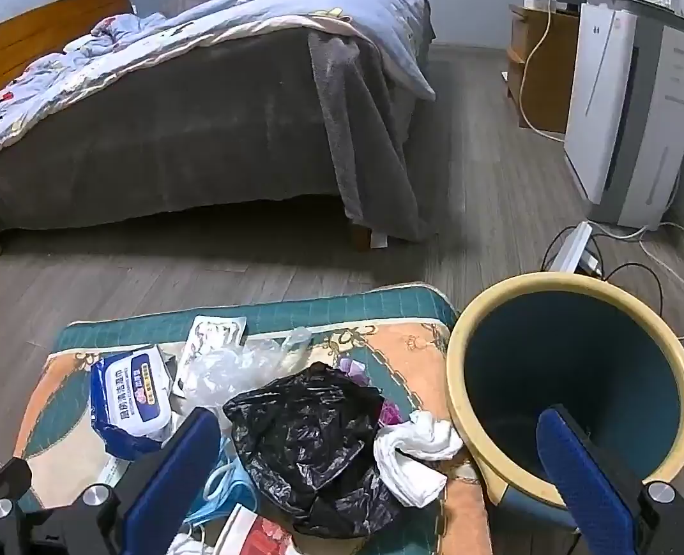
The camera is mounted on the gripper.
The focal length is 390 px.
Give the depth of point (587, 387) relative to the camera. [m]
0.415 metres.
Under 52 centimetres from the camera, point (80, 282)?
Nope.
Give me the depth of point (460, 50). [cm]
263.7 centimetres.
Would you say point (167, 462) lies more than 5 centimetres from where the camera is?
Yep.
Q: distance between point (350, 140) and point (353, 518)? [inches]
23.1 inches.
